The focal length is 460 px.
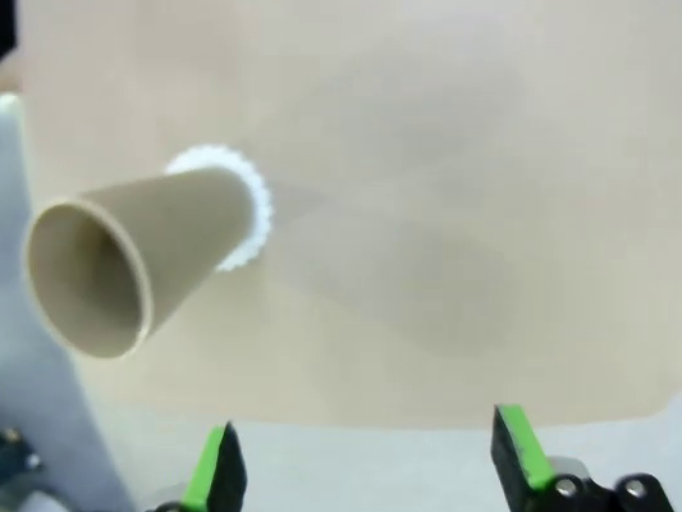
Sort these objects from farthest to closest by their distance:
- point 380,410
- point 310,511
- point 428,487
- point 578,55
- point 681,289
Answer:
point 310,511 > point 428,487 > point 380,410 > point 681,289 > point 578,55

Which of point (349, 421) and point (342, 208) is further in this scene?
point (349, 421)

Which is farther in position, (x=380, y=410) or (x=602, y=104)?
(x=380, y=410)

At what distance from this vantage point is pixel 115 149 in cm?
34.9

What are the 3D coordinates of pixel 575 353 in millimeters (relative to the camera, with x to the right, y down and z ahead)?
(184, 76, 329)

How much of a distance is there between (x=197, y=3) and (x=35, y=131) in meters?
0.204

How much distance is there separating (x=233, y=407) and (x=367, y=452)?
91.4 cm

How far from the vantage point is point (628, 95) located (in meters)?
0.260

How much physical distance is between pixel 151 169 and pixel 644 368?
43.4 centimetres

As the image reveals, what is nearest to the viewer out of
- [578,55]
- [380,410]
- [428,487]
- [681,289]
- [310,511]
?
[578,55]

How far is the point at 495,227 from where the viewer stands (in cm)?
31.1

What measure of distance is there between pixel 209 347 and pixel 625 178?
0.359 meters

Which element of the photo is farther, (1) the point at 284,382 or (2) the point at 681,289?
(1) the point at 284,382

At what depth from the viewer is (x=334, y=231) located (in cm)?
33.5

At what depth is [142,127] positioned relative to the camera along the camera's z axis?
0.338 m

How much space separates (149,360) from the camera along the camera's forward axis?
414mm

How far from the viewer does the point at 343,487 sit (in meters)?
1.268

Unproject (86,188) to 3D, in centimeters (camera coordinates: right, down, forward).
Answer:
(-22.5, -6.0, 36.7)

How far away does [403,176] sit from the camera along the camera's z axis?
31.2 centimetres

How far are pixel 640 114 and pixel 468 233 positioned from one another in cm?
15.1

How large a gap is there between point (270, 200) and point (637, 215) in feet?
0.880

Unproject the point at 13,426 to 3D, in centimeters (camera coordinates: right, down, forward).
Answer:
(-177.0, 90.9, 195.1)

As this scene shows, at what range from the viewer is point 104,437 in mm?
1758
